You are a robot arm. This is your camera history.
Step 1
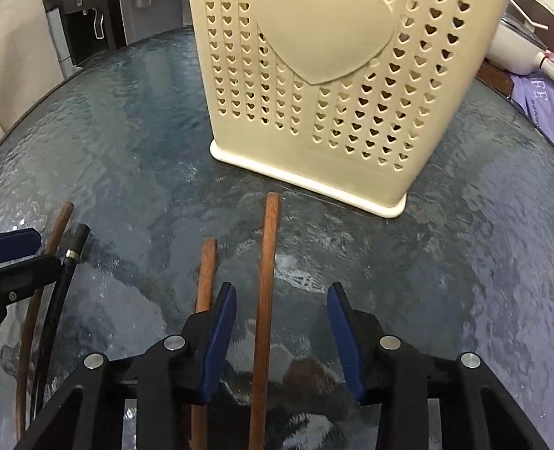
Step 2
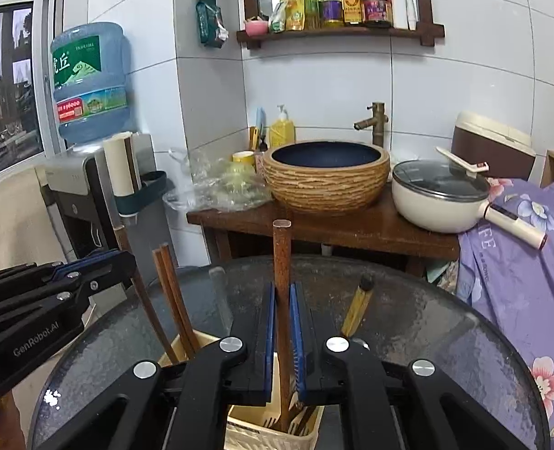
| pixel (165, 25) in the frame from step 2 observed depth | 645 millimeters |
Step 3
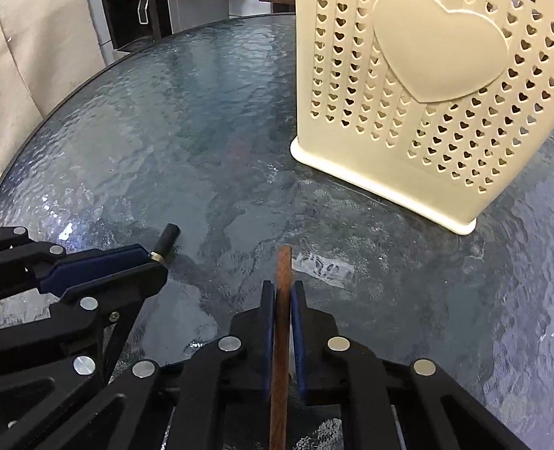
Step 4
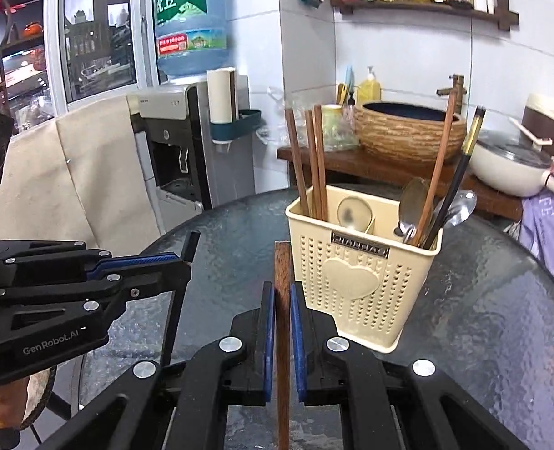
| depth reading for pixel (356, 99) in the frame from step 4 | 1045 millimeters |
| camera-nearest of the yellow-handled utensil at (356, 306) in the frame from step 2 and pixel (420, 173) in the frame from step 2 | The yellow-handled utensil at (356, 306) in the frame from step 2 |
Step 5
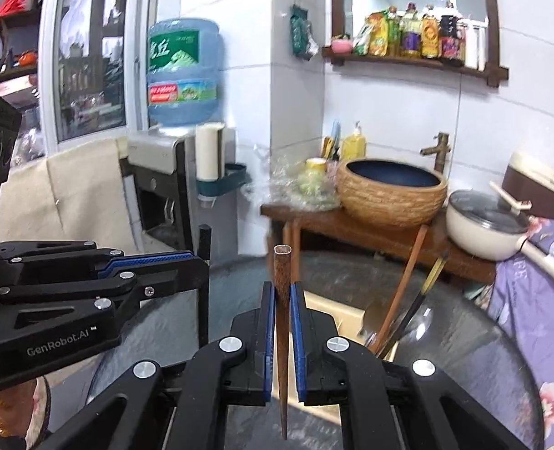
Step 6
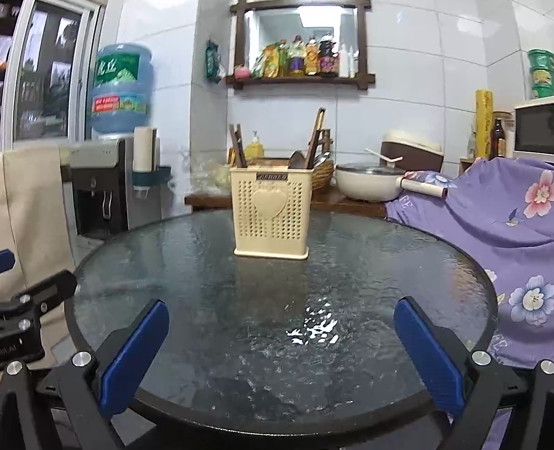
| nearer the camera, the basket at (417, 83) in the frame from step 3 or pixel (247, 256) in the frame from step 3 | The basket at (417, 83) in the frame from step 3 |
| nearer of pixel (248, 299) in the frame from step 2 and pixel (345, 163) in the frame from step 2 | Pixel (248, 299) in the frame from step 2 |
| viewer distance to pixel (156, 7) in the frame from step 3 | 511 millimeters |
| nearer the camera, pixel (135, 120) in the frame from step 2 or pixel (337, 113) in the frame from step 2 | Pixel (135, 120) in the frame from step 2 |
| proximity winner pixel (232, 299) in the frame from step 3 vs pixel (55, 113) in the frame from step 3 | Pixel (232, 299) in the frame from step 3 |
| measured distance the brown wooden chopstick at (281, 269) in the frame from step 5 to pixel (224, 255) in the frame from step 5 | 1081 millimeters |
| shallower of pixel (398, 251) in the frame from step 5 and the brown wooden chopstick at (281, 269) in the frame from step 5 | The brown wooden chopstick at (281, 269) in the frame from step 5 |
